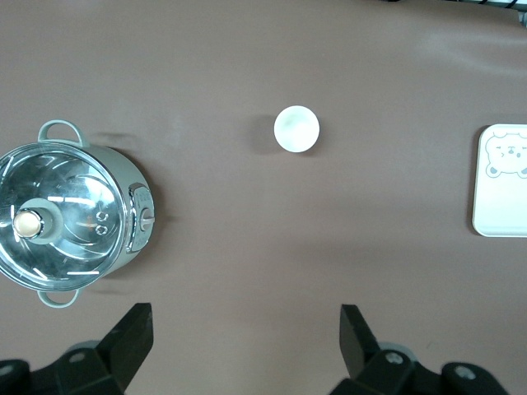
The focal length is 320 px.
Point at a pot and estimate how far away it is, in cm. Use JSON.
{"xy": [77, 203], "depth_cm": 57.0}
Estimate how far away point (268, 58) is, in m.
0.610
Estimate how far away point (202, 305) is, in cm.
65.6
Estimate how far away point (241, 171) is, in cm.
63.0
